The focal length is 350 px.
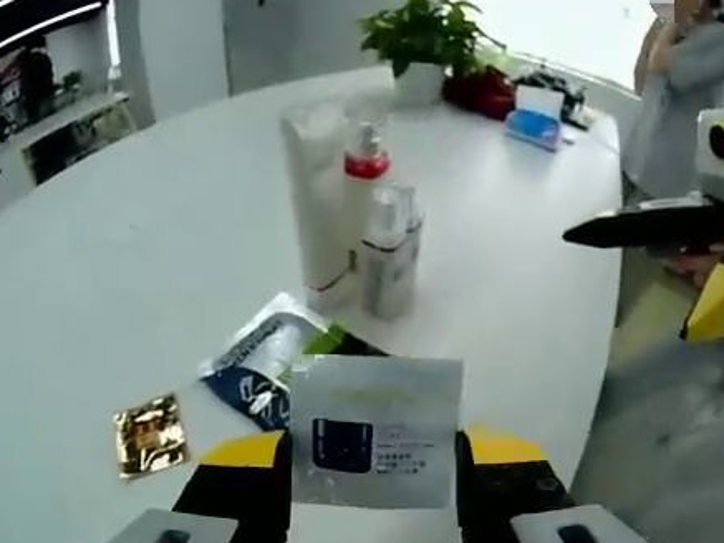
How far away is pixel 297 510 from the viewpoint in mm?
188

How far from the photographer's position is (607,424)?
223 millimetres

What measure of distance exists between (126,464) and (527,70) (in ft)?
5.483

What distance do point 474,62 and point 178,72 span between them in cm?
226.8

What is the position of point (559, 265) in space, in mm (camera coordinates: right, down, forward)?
(241, -9, 382)

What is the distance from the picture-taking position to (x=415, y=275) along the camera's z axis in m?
0.329

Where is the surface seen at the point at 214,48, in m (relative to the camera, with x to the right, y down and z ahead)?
(-1.169, -1.789, 2.204)

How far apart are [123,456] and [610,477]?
0.382 metres

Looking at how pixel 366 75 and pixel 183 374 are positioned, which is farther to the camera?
pixel 366 75

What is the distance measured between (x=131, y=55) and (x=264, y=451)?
290.5cm

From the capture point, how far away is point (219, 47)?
2.228 metres

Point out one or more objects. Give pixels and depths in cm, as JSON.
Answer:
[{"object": "bottles", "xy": [371, 217], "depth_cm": 25.5}, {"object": "white sachet", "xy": [373, 432], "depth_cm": 11.8}]

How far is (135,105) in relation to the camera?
2088 millimetres

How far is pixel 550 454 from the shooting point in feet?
0.696

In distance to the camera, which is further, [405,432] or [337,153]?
[337,153]

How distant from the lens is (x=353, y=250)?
306mm

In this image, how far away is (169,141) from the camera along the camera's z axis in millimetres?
718

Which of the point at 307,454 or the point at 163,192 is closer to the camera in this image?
the point at 307,454
